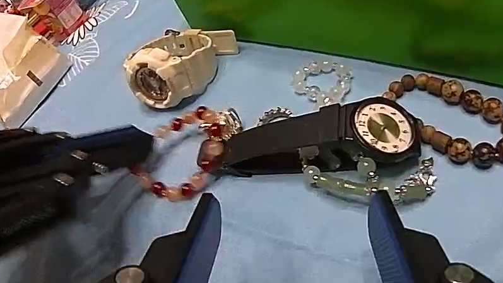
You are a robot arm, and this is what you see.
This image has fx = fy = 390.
When the white watch @ (171,71) is pulled away from the black watch @ (366,131), which side of the white watch @ (171,71) goes first, left or right?
=> left
Sliding a ruler held flat across the picture from its bottom edge upward, which of the white watch @ (171,71) or the black watch @ (366,131) does the ruler reach first?
=> the black watch
In the camera's view, which way would the black watch @ (366,131) need to slide to line up with the white watch @ (171,71): right or left?
=> left
